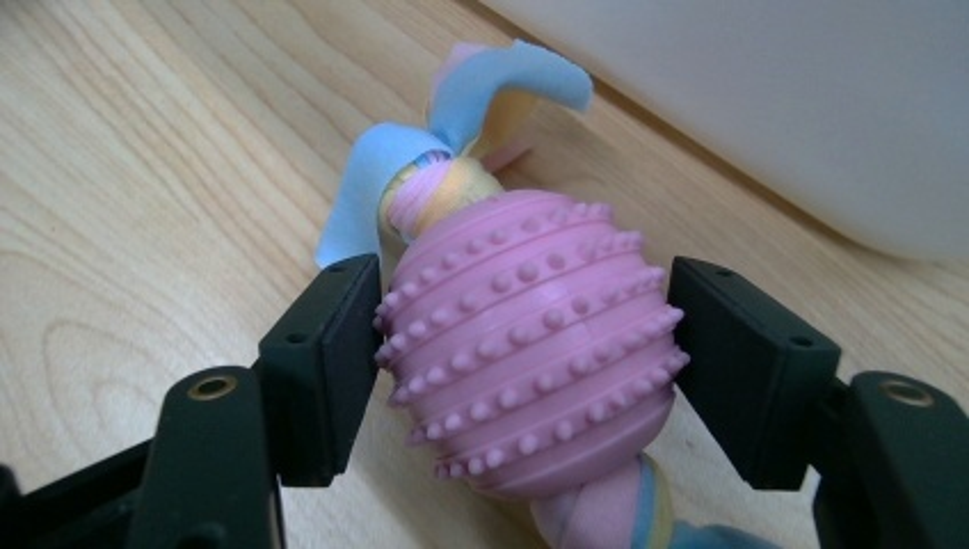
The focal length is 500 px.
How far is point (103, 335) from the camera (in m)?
0.126
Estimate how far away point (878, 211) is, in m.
0.117
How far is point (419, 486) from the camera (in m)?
0.115
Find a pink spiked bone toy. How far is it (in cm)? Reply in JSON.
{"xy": [533, 357], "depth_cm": 7.1}
